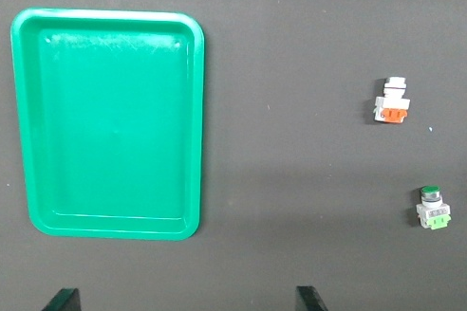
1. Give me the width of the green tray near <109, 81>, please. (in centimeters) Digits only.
26.1
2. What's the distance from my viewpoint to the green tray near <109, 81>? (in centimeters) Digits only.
53.7
